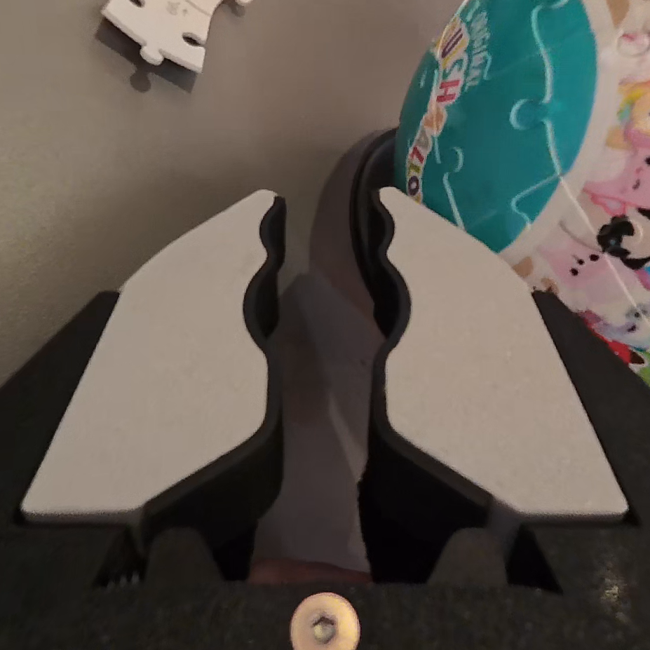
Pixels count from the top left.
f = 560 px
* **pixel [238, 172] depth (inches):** 6.3
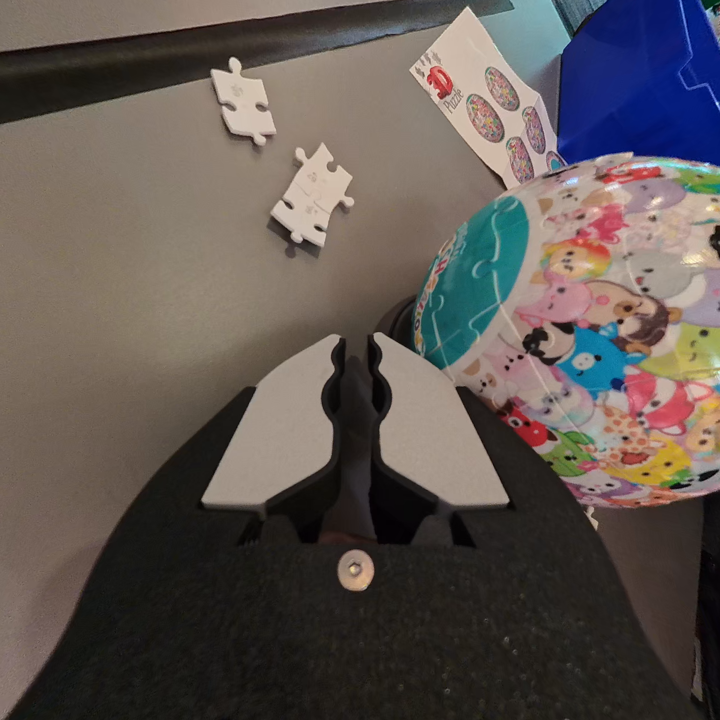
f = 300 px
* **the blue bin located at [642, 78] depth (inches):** 10.2
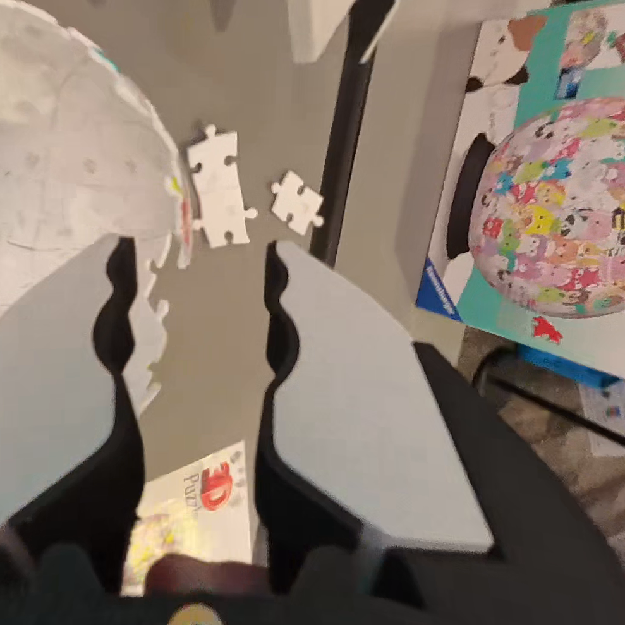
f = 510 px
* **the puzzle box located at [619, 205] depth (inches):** 11.9
